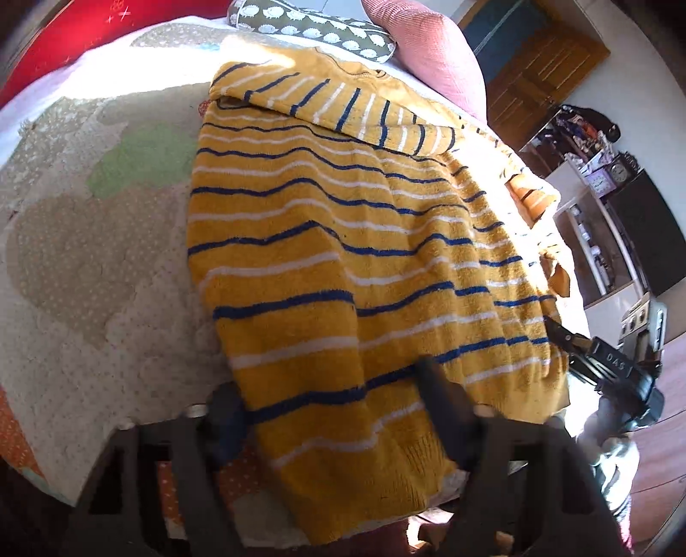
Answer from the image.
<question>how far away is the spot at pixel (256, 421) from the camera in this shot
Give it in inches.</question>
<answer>Around 3 in.</answer>
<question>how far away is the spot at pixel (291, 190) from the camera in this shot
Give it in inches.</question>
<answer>Around 6 in.</answer>
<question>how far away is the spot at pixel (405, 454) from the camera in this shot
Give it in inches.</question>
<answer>Around 4 in.</answer>
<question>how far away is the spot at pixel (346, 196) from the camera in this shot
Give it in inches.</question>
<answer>Around 7 in.</answer>
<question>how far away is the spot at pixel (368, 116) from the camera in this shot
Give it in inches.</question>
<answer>Around 9 in.</answer>
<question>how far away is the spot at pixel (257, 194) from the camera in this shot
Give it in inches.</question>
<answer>Around 6 in.</answer>
